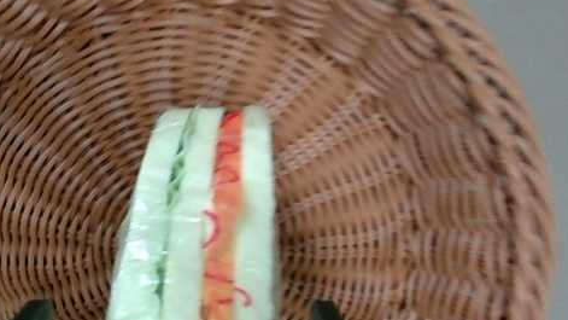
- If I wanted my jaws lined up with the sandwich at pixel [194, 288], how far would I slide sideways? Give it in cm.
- 0.4 cm to the right, roughly.
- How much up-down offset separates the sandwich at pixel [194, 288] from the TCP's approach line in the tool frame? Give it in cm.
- 1.6 cm up relative to the gripper axis.
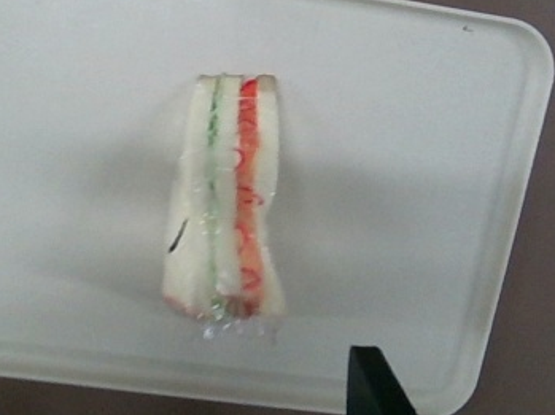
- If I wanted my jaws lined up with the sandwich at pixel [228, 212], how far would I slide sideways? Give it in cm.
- 1.8 cm to the right, roughly.
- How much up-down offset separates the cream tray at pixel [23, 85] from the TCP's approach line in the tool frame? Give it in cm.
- 6.0 cm up relative to the gripper axis.
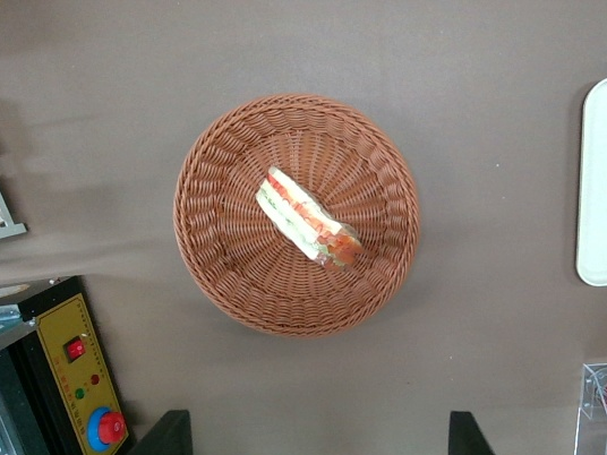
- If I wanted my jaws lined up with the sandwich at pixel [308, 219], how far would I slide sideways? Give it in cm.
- 3.8 cm to the left, roughly.
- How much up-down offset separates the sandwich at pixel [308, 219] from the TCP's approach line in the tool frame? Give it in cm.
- 6.3 cm up relative to the gripper axis.
